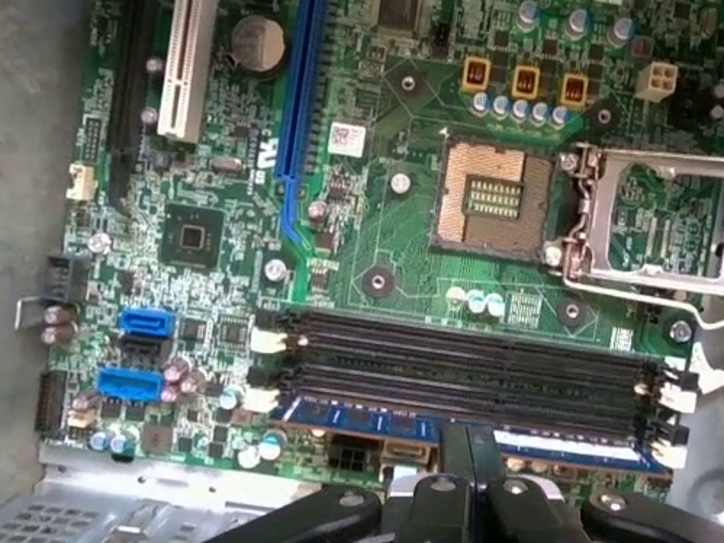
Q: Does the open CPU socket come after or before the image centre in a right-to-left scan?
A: before
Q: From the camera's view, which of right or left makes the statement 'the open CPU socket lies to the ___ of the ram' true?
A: right
